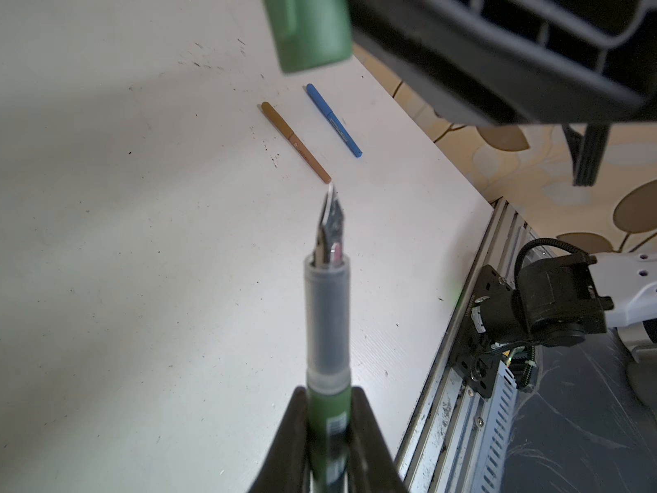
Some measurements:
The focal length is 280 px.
camera to point (510,308) distance pls
Give it in centimetres. Tell me briefly. -> Roughly 35.9cm.
Point (198,393) vs point (630,285): is the first one farther from the camera? Yes or no? -> no
Is point (548,203) nearer to the point the photo was taken from than point (453,385)? Yes or no? -> no
How far off is point (69,80) from whoever took this picture (centimetres)? Tell me briefly. -> Roughly 29.2cm.
